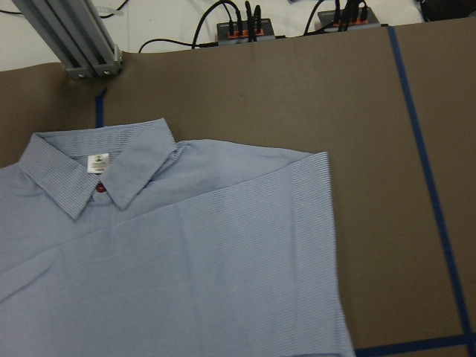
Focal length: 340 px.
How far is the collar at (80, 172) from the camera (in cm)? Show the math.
True size ≈ 16.3 cm
Edge pixels: (31, 178), (163, 163)
Size in pixels = √((163 − 31)² + (178 − 163)²) = 133 px
Distance from the camera = focal length × true size / size in pixels = 340 × 16.3 / 133 = 41.7 cm
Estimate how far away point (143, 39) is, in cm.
60.0
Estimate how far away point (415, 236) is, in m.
0.395
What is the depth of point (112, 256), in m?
0.394
